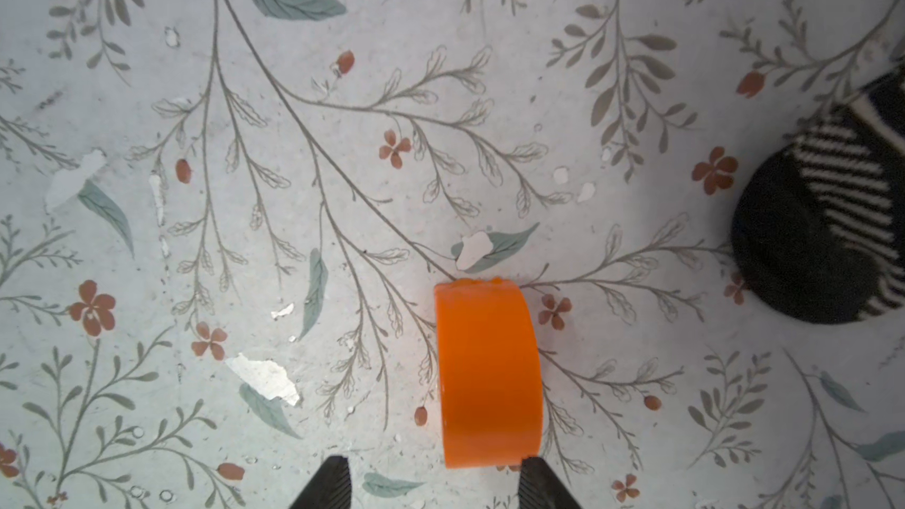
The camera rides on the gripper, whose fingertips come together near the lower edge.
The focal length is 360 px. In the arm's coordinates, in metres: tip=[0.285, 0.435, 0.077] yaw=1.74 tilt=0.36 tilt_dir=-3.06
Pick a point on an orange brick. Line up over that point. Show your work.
Orange brick: at (488, 375)
Spot straight below the gripper: (430, 389)
Error right in the picture ≈ 0.018 m
Error up in the picture ≈ 0.019 m
Picture right, in the arm's axes = (cos(yaw), sin(yaw)) = (cos(1.74), sin(1.74)) = (-0.168, 0.986)
Picture up, in the arm's axes = (-sin(yaw), cos(yaw)) = (-0.986, -0.168)
Move = error right × picture right + error up × picture up = 0.018 × (-0.168, 0.986) + 0.019 × (-0.986, -0.168) = (-0.022, 0.015) m
Target = tip + move = (0.285, 0.435) + (-0.022, 0.015) = (0.263, 0.450) m
Distance to move = √((-0.022)² + 0.015²) = 0.027 m
Lined up to begin with (within 0.02 m)? 0.027 ≥ 0.02, so no
